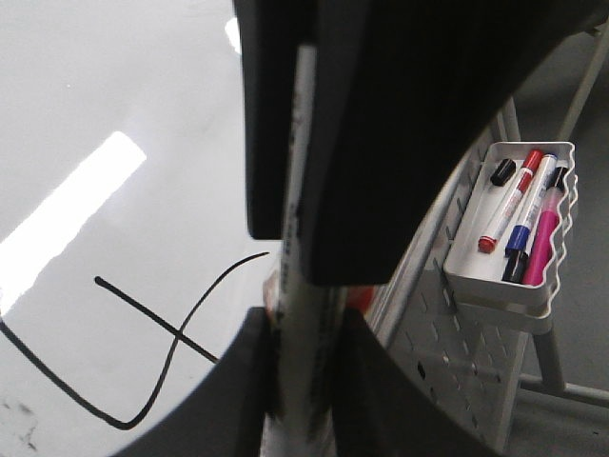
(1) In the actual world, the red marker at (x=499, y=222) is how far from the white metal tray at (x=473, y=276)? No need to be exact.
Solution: 7cm
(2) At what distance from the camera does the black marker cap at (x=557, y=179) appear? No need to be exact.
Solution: 49cm
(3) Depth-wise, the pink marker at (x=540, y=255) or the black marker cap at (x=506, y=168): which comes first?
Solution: the pink marker
